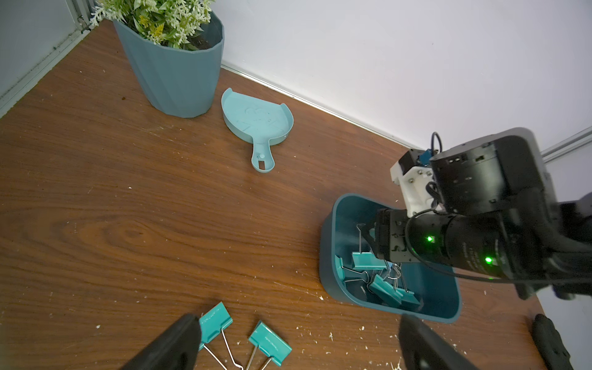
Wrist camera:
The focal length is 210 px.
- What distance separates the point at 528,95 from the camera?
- 19.8 inches
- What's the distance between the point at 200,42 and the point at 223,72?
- 6.1 inches
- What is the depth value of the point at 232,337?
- 10.2 inches
